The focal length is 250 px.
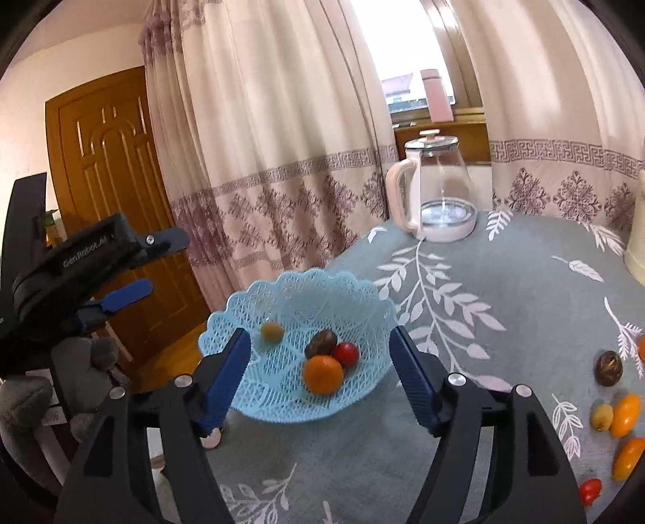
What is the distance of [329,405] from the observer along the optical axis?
0.642 ft

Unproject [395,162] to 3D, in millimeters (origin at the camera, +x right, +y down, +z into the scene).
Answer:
(210, -290, 631)

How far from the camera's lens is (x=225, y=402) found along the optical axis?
77mm

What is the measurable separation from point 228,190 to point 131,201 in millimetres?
828

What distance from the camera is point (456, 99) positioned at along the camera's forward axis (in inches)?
21.40

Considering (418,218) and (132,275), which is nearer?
(418,218)

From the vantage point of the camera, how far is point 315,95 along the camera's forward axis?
61.1cm

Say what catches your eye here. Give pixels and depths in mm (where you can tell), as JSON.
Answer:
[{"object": "small red tomato", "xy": [346, 354], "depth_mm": 245}, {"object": "glass kettle", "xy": [437, 190]}, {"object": "grey-blue tablecloth", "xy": [504, 290], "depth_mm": 272}]

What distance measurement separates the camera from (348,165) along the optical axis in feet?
2.229

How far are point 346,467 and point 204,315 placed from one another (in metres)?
1.868

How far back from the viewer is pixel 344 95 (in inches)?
22.28

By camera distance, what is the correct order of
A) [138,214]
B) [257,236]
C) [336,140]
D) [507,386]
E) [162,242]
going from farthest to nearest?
[138,214], [257,236], [336,140], [507,386], [162,242]

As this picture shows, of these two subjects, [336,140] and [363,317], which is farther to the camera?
[336,140]

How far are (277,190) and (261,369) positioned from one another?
2.270 ft

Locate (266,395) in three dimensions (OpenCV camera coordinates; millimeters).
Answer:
(-56, 134, 228)

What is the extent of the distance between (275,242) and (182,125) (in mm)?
944

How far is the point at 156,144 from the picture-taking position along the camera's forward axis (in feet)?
3.760

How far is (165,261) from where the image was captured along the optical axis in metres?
1.509
